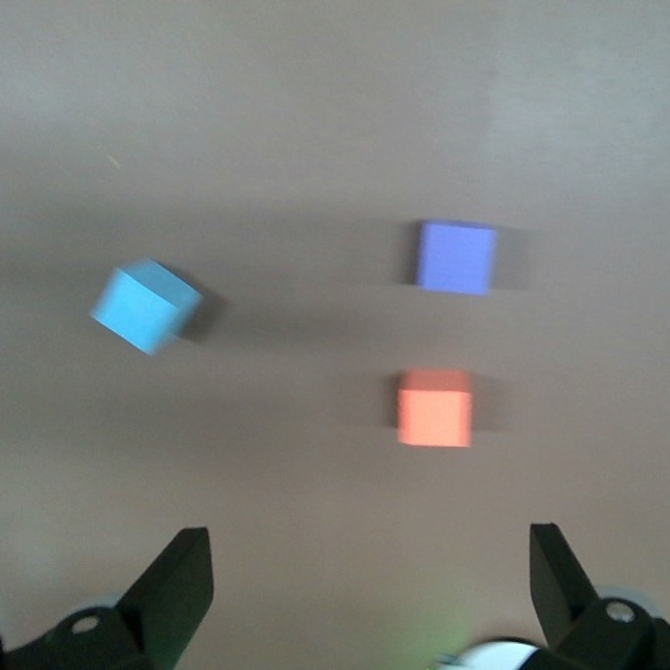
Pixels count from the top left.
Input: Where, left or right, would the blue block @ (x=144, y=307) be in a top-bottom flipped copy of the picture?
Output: Left
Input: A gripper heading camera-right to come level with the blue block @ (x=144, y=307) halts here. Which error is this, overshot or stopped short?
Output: Overshot
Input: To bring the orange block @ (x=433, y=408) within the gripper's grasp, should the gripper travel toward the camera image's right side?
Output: Yes
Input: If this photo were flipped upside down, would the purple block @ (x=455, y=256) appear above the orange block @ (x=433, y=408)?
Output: No
